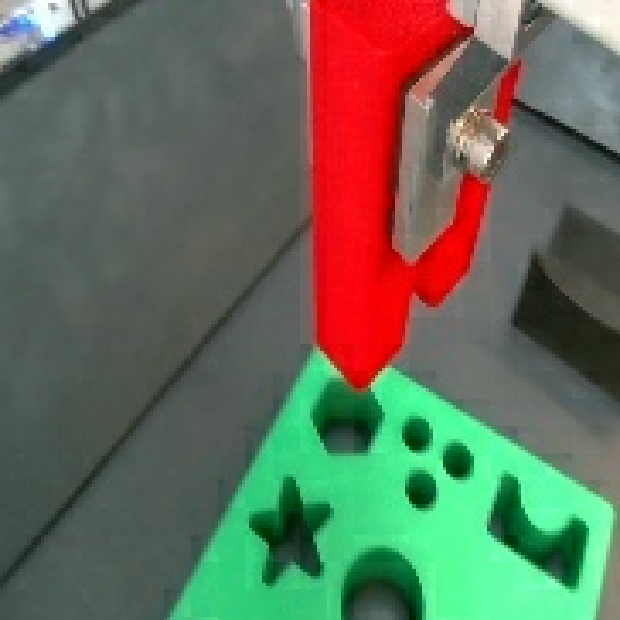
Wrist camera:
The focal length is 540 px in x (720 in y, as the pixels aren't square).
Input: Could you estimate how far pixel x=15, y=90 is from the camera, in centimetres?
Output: It's 41.1 cm away.
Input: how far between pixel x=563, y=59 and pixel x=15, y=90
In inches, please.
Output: About 21.9 in, straight-line.
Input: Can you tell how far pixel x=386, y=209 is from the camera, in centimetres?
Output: Around 13.7 cm.
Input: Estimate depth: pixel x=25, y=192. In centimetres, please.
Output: Roughly 40.8 cm.
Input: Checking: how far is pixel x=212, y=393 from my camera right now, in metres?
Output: Roughly 0.469 m from the viewpoint.
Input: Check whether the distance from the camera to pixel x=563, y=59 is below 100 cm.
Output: Yep
